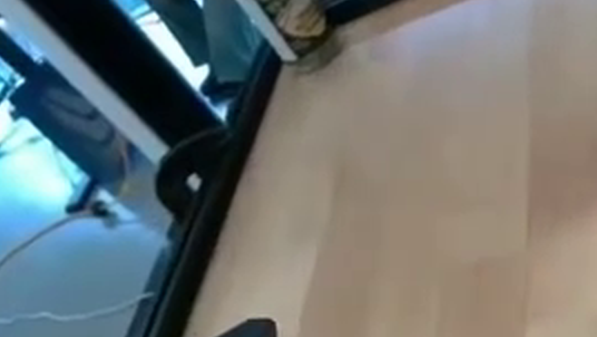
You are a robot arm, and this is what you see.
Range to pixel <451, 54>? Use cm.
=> Approximately 53 cm.
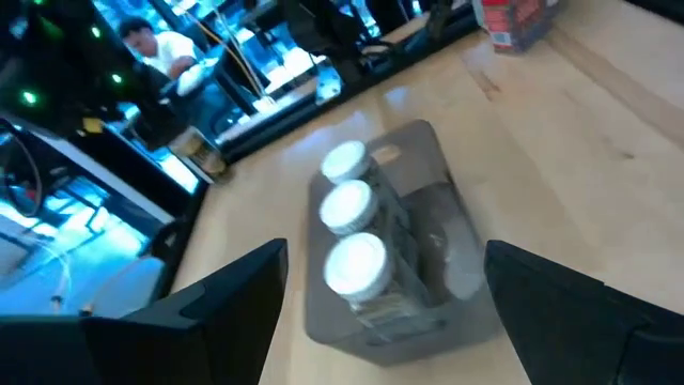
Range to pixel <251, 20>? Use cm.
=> Approximately 97 cm.
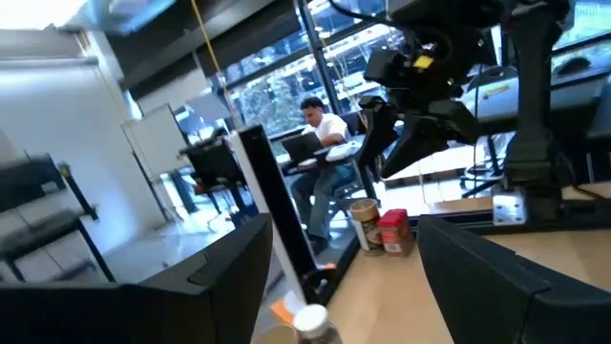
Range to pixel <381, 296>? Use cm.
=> Approximately 54 cm.
